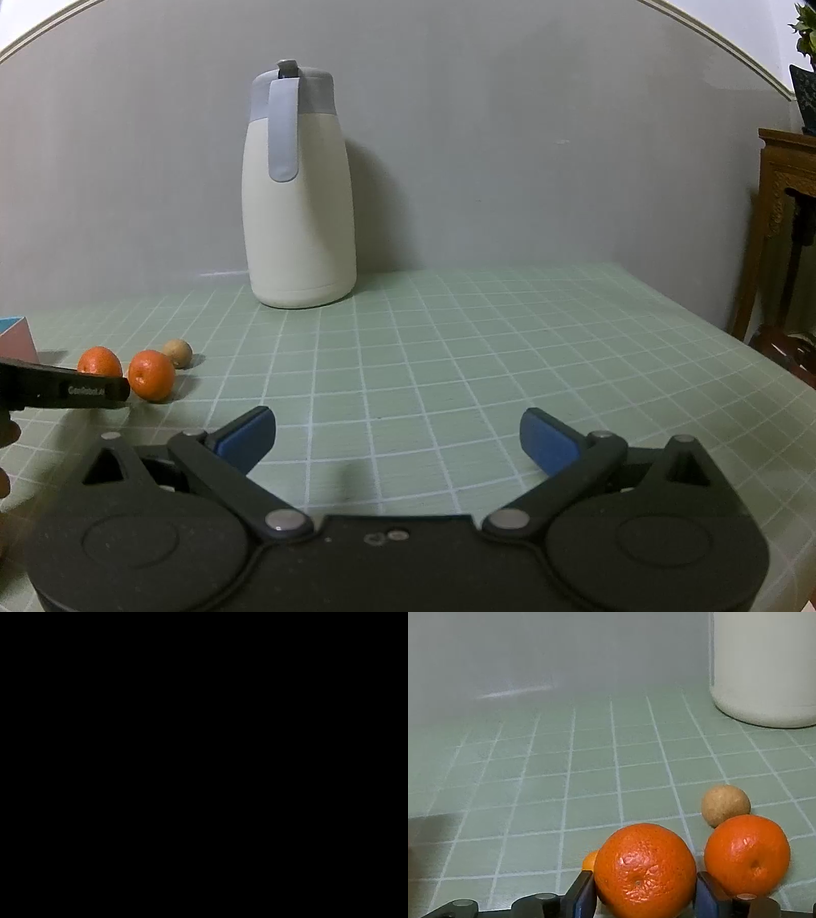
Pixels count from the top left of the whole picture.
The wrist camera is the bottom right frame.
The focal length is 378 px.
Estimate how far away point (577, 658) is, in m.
0.41
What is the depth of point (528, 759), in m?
0.31
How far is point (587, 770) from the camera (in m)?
0.29
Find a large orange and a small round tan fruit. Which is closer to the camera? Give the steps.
Large orange: pixel (644, 875), depth ≈ 13.8 cm
Small round tan fruit: pixel (725, 805), depth ≈ 20.8 cm
Depths: 13.8 < 20.8
Answer: large orange
